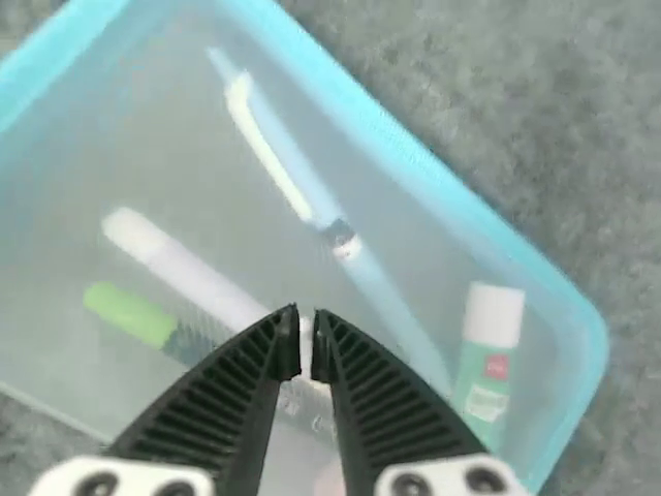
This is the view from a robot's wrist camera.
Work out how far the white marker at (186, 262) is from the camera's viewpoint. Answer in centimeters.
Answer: The depth is 17.6cm.
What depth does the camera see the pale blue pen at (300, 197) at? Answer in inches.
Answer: Roughly 7.2in.
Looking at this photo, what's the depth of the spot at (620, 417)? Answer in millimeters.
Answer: The camera is 209mm from the spot at (620, 417).
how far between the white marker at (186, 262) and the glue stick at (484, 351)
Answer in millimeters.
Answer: Best guess: 127mm.
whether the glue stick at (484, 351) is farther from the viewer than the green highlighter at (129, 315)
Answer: yes
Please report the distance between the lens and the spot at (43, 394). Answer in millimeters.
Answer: I'd estimate 167mm.
